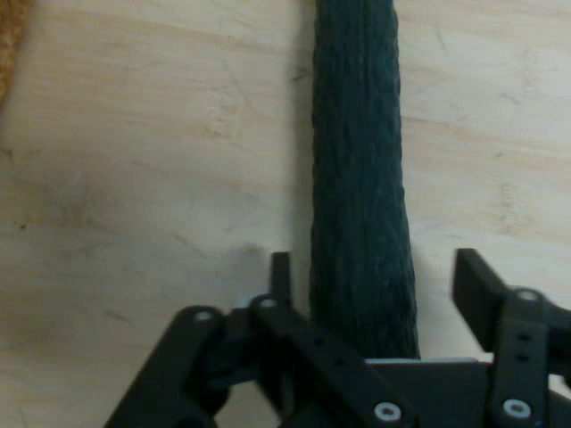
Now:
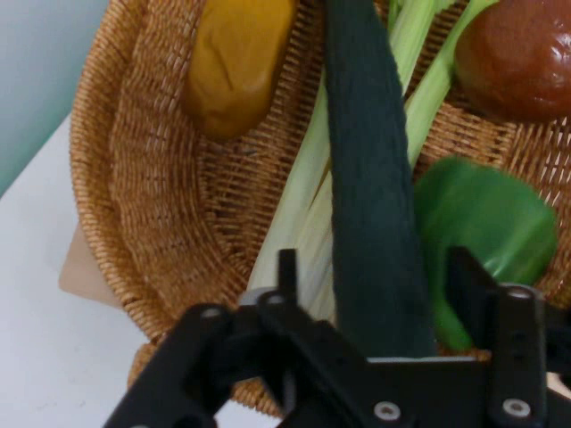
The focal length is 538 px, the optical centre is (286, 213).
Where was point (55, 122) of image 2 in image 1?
out of view
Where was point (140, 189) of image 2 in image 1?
out of view
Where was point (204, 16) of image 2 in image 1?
out of view
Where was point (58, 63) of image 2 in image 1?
out of view
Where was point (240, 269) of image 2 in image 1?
out of view
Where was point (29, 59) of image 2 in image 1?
out of view
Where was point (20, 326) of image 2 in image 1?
out of view
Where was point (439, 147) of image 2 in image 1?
out of view
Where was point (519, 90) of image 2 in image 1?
out of view
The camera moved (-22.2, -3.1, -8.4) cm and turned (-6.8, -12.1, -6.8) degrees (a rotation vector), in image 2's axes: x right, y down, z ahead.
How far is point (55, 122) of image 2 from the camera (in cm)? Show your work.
In image 1: out of view, so can't triangulate
Estimated depth ≈ 38.1 cm
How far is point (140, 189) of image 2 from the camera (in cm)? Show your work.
In image 1: out of view, so can't triangulate
Estimated depth ≈ 31.2 cm
